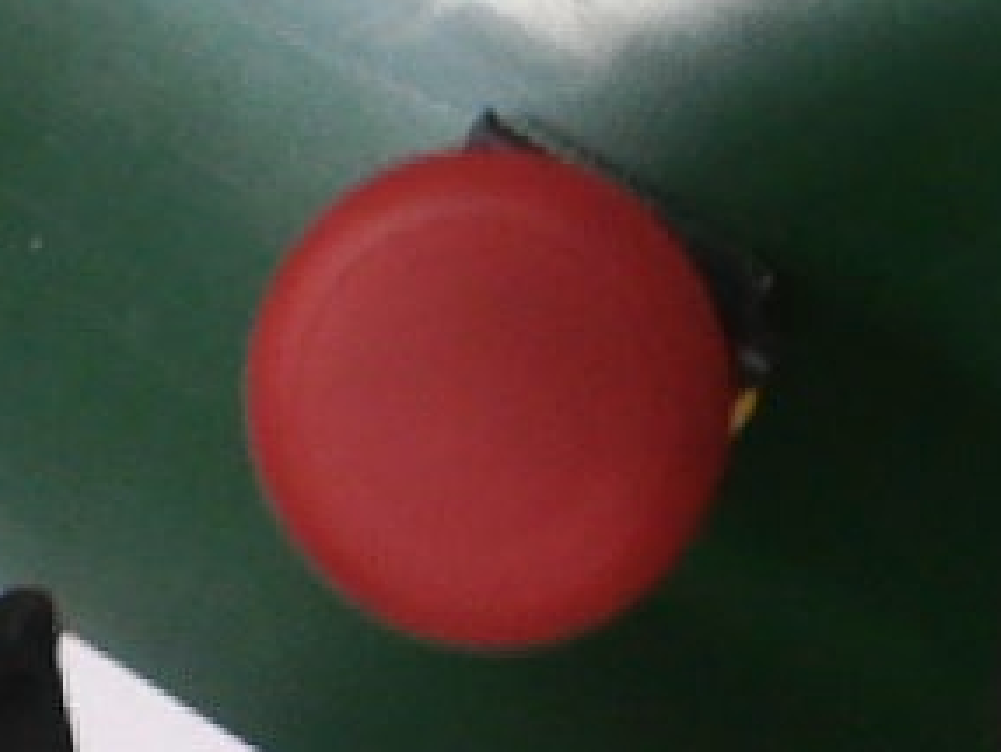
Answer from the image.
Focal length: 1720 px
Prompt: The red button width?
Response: 1.5 inches

